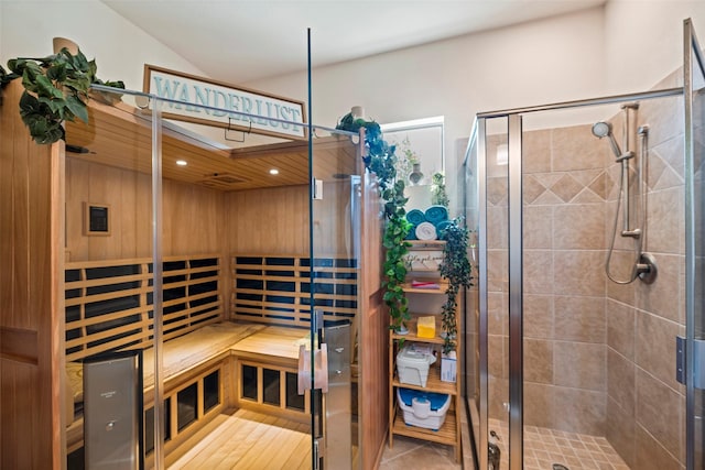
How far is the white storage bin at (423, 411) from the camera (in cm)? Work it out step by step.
Edge pixels: (396, 395), (450, 403)
Physical size ~ 34.0 cm
Size in pixels = sqrt((450 - 396)**2 + (403 - 395)**2) = 55 px
Focal length ~ 260 px
Depth = focal length * physical size / size in pixels = 260 * 34.0 / 55 = 160.7 cm
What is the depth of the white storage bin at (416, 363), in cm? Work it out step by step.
Edge pixels: (415, 343), (415, 386)
Physical size ~ 26.3 cm
Size in pixels = 386 - 343 = 43 px
Depth = focal length * physical size / size in pixels = 260 * 26.3 / 43 = 159.0 cm
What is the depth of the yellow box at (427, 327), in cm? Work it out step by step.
Edge pixels: (426, 316), (426, 338)
Physical size ~ 14.3 cm
Size in pixels = 338 - 316 = 22 px
Depth = focal length * physical size / size in pixels = 260 * 14.3 / 22 = 169.0 cm
